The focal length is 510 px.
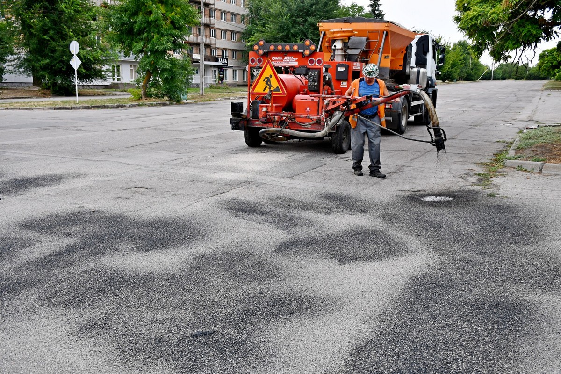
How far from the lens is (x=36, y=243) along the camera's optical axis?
5.17m

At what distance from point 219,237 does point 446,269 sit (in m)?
2.32

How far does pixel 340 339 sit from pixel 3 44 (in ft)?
120

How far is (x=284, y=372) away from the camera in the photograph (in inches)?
119

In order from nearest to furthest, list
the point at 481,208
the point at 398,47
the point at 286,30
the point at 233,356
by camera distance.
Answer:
the point at 233,356, the point at 481,208, the point at 398,47, the point at 286,30

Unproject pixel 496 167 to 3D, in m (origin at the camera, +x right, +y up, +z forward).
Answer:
(4.12, 0.37, 9.74)

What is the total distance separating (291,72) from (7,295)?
29.7 ft

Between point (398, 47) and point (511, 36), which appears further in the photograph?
point (398, 47)

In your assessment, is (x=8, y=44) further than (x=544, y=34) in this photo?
Yes

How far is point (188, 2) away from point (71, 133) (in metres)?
19.7

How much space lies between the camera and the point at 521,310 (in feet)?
12.7

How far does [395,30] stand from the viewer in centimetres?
1473

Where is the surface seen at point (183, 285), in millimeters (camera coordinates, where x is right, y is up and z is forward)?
(-806, -822, 4242)

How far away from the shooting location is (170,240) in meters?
5.34

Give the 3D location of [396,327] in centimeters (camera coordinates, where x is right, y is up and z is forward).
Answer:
(82, -98, 358)

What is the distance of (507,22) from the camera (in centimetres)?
1030

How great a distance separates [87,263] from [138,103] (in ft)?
82.7

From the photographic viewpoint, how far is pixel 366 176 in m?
8.90

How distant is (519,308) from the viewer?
388 centimetres

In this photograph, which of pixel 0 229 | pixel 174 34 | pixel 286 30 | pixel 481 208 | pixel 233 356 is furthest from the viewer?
pixel 286 30

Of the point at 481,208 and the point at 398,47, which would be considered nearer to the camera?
the point at 481,208

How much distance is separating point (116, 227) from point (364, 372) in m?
3.64

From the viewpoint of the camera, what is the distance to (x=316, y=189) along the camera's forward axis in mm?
7844
